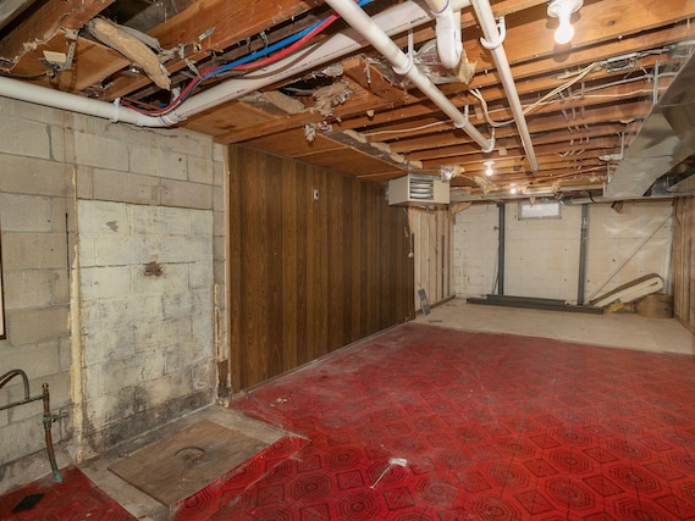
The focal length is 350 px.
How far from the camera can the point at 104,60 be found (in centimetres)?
176

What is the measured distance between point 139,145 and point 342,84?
151 centimetres

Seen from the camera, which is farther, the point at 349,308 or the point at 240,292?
the point at 349,308

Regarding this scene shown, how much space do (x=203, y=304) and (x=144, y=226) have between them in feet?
2.48

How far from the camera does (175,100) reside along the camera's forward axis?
2072 mm

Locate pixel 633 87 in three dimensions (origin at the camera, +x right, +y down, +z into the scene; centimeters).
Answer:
(167, -101, 199)

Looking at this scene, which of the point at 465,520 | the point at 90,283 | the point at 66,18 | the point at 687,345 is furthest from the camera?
the point at 687,345

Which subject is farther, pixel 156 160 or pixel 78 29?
pixel 156 160

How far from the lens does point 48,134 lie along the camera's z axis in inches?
84.1

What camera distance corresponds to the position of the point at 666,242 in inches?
238

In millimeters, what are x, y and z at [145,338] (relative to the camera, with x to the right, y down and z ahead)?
(-1430, 557, 2585)

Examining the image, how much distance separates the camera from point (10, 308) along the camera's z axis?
2033 millimetres

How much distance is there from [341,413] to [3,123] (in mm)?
2787

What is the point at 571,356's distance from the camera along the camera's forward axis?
3996mm

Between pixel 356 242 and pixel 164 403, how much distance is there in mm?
2762

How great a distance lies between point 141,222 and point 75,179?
44cm

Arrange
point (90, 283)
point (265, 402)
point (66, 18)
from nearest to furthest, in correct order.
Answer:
point (66, 18) → point (90, 283) → point (265, 402)

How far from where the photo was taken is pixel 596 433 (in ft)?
7.81

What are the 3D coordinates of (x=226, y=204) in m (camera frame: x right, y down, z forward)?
(-1.02, -0.48, 3.05)

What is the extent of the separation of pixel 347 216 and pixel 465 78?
9.36ft

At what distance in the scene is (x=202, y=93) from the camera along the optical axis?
2.04 m

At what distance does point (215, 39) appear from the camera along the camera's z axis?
153 cm

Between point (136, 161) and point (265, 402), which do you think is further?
point (265, 402)
